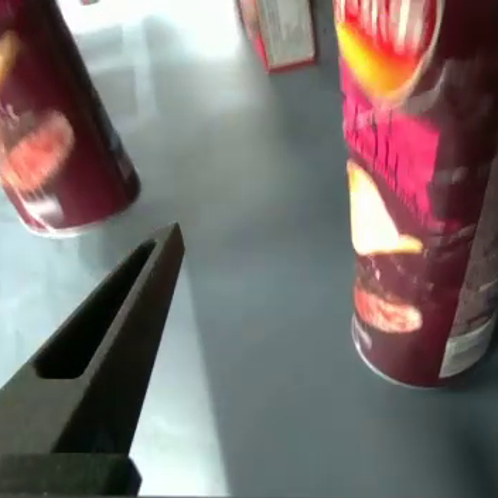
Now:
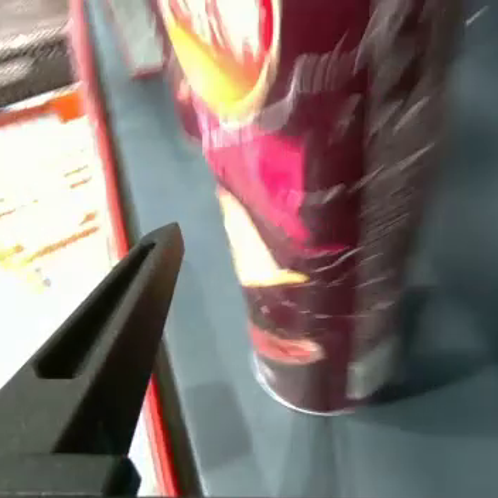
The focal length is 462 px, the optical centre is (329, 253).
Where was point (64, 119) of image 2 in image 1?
hidden
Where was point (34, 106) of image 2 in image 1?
out of view
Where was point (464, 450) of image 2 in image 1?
out of view
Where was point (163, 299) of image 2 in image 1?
on the gripper
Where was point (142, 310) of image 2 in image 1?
on the gripper
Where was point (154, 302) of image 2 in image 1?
on the gripper
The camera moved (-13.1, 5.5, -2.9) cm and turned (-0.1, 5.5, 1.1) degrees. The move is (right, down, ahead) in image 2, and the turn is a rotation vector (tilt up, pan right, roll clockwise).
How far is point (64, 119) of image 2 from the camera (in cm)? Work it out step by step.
In image 1: hidden, so can't triangulate
Depth by eye ≈ 67.0 cm
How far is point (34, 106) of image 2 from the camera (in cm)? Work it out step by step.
In image 1: out of view, so can't triangulate
Depth by eye ≈ 63.4 cm
